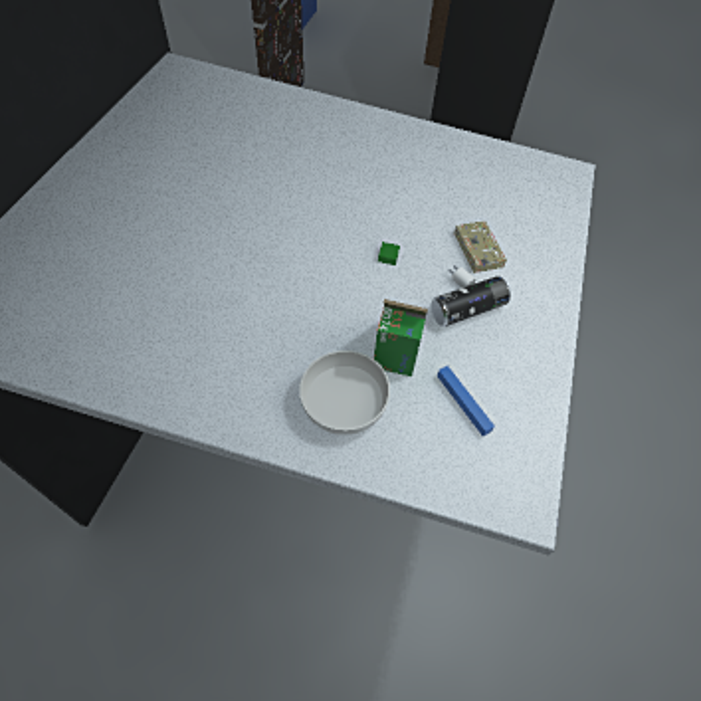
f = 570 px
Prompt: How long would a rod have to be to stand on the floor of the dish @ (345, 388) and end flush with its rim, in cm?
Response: 3.1 cm

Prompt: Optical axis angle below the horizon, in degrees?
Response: 58°

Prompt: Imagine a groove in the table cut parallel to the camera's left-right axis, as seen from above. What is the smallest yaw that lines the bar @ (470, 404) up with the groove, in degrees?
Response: 59°

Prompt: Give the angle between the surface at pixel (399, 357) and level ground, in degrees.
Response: 90°

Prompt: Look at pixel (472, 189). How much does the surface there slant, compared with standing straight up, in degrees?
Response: 90°

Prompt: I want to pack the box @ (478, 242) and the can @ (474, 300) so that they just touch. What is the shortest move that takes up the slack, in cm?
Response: 4.1 cm

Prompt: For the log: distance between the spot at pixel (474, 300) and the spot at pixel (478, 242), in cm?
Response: 16.2 cm

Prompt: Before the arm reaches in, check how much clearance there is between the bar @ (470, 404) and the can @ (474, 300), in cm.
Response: 7.6 cm

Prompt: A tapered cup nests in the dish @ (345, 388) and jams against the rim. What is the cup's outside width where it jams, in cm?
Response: 12.8 cm

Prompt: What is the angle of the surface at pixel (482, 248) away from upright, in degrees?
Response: 89°

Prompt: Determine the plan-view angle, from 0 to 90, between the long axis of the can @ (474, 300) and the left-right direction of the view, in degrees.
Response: 24°

